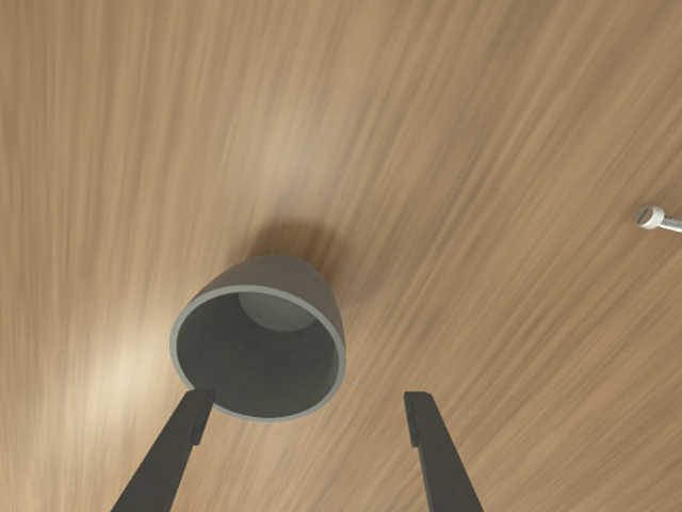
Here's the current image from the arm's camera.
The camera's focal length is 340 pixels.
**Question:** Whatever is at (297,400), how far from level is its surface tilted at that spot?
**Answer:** 87 degrees

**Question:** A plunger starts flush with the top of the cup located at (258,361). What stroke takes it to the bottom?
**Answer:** 2.1 inches

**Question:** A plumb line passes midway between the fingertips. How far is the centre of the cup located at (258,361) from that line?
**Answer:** 1.1 inches

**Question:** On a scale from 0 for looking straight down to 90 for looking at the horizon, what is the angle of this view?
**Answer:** 26 degrees

